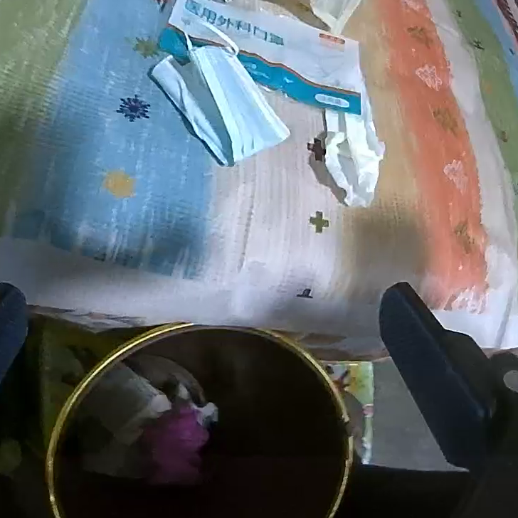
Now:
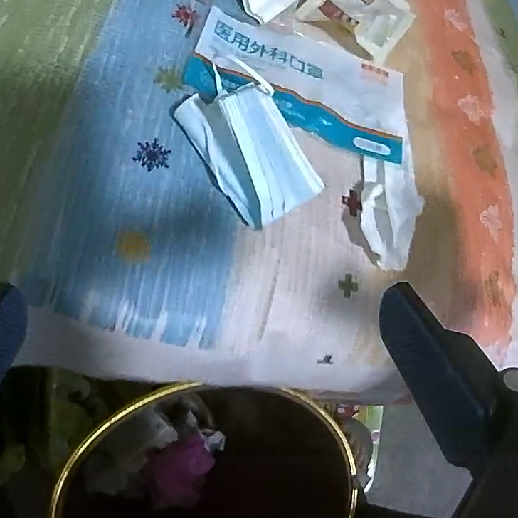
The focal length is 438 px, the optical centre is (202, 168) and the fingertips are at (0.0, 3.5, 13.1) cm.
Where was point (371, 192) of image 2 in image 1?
[333, 139]
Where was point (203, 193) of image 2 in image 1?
[180, 139]
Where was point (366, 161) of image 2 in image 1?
[327, 114]
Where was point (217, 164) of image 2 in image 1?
[193, 113]
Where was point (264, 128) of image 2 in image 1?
[232, 80]
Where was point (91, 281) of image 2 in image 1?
[82, 215]
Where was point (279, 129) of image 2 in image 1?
[247, 85]
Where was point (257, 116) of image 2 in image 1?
[225, 70]
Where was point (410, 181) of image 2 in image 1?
[370, 131]
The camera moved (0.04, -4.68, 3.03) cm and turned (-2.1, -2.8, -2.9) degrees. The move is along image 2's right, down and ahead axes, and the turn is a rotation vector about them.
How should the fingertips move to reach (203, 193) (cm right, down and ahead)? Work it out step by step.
Match in image 1: (180, 139)
Lens distortion: small
Corrected for the turn = (180, 139) rotated by (2.1, 2.8, 2.9) degrees = (203, 122)
Parallax in y = 122 − 193 = -71 px
Pixels from centre = 122 − 168 = -46 px
Depth = (focal length × move down − pixels from centre × move ahead) / parallax = (438 × (-4.68) − (-46) × 3.03) / (-71) = (-2049.84 − (-139.38)) / (-71) = -1910.46 / (-71) = 26.9 cm
Right of the camera = (x − centre x) × depth / focal length = (203 − 202) × 26.9 / 438 = 0.1 cm
Down from the camera = (y − centre y) × depth / focal length = (193 − 168) × 26.9 / 438 = 1.5 cm
From the fingertips = (right, down, depth) − fingertips = (0.1, 1.5, 26.9) − (0.0, 3.5, 13.1) = (0.1, -2.0, 13.8) cm
Between the fingers? no
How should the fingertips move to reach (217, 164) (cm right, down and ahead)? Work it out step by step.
Match in image 1: (193, 113)
Lens distortion: small
Corrected for the turn = (193, 113) rotated by (2.1, 2.8, 2.9) degrees = (218, 97)
Parallax in y = 97 − 164 = -67 px
Pixels from centre = 97 − 168 = -71 px
Depth = (focal length × move down − pixels from centre × move ahead) / parallax = (438 × (-4.68) − (-71) × 3.03) / (-67) = (-2049.84 − (-215.13)) / (-67) = -1834.71 / (-67) = 27.4 cm
Right of the camera = (x − centre x) × depth / focal length = (217 − 202) × 27.4 / 438 = 0.9 cm
Down from the camera = (y − centre y) × depth / focal length = (164 − 168) × 27.4 / 438 = -0.3 cm
From the fingertips = (right, down, depth) − fingertips = (0.9, -0.3, 27.4) − (0.0, 3.5, 13.1) = (0.9, -3.8, 14.3) cm
Between the fingers? no
